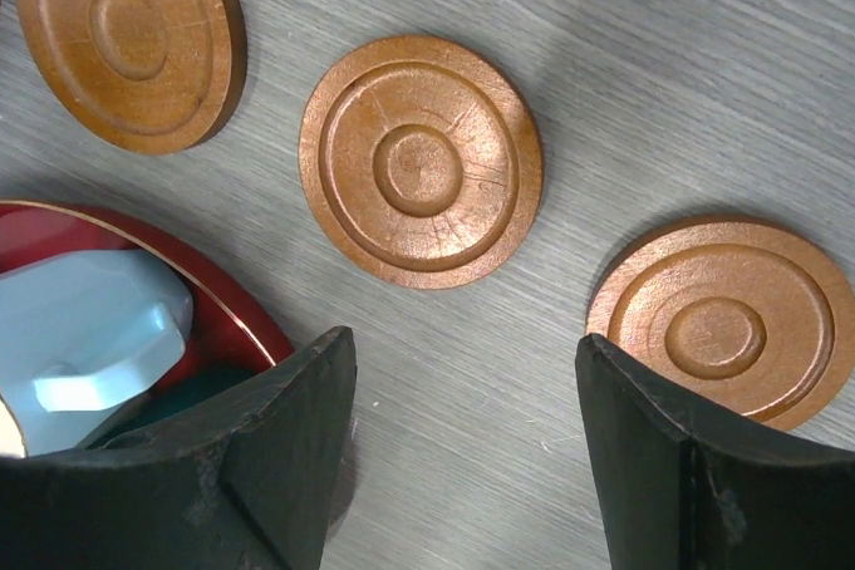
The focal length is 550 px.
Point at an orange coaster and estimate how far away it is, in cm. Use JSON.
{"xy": [421, 142], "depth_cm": 23.1}
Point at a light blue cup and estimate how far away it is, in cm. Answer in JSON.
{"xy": [69, 328], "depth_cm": 22.1}
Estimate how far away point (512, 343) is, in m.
0.266
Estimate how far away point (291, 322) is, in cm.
29.4
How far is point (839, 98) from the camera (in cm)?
19.4
